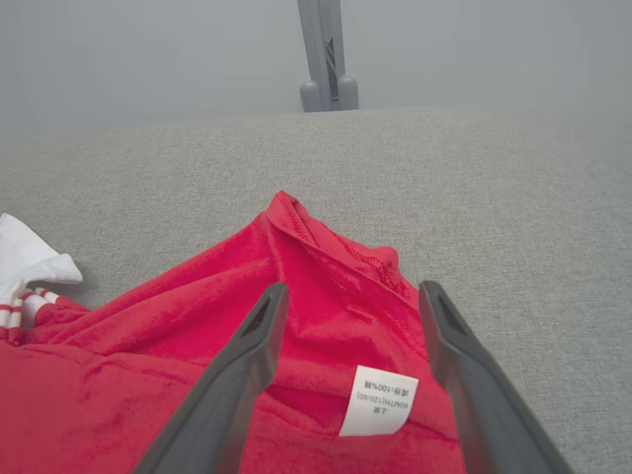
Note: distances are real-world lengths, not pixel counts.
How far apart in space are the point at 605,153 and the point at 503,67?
0.433 m

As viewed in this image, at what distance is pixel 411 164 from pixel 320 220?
0.097m

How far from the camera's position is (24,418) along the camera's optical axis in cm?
15.8

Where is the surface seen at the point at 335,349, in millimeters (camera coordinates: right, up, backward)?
(10, -57, -163)

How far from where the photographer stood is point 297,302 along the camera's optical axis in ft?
0.591

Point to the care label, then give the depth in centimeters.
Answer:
[379,399], 13.2 centimeters

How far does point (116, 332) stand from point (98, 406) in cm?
4.0

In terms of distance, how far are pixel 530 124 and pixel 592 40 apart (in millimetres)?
454

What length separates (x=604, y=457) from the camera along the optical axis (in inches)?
5.44

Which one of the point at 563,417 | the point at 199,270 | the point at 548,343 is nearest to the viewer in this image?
the point at 563,417

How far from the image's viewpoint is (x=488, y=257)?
0.680 ft

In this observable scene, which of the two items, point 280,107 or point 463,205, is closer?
point 463,205

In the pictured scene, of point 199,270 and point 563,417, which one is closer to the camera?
point 563,417

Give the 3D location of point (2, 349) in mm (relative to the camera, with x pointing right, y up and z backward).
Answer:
(-159, -57, -173)

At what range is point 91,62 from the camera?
632 millimetres

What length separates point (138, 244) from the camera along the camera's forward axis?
25.2 centimetres

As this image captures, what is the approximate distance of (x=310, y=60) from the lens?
2.010 ft

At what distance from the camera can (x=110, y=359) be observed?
0.539ft
